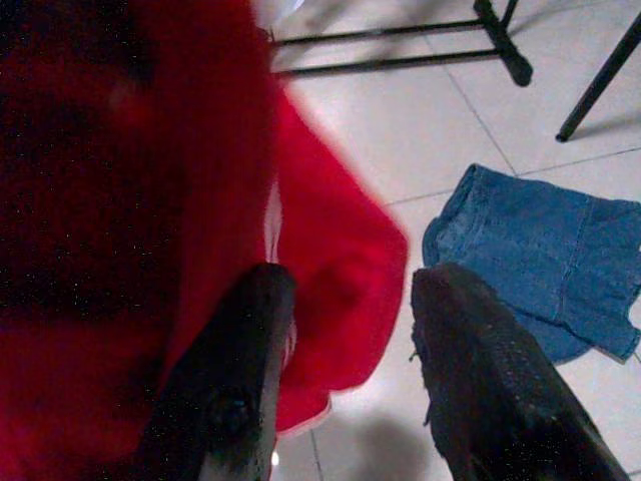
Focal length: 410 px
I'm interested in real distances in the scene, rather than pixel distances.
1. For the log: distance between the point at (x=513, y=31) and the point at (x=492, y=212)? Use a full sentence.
In the real scene, the point at (x=513, y=31) and the point at (x=492, y=212) are separated by 60.7 cm, point to point.
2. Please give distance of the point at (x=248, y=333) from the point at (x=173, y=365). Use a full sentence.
Measured point to point, the point at (x=248, y=333) and the point at (x=173, y=365) are 1.3 cm apart.
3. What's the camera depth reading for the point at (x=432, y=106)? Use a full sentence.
The depth at the point at (x=432, y=106) is 94.4 cm.
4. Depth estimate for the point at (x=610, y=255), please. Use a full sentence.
The point at (x=610, y=255) sits 71.7 cm from the camera.
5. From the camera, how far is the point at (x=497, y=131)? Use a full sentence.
The distance from the camera to the point at (x=497, y=131) is 89.6 cm.
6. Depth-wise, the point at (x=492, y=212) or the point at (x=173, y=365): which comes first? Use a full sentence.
Of the point at (x=492, y=212) and the point at (x=173, y=365), the camera is closer to the point at (x=173, y=365).
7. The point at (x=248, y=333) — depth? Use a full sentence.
The range from the camera to the point at (x=248, y=333) is 6.9 cm.
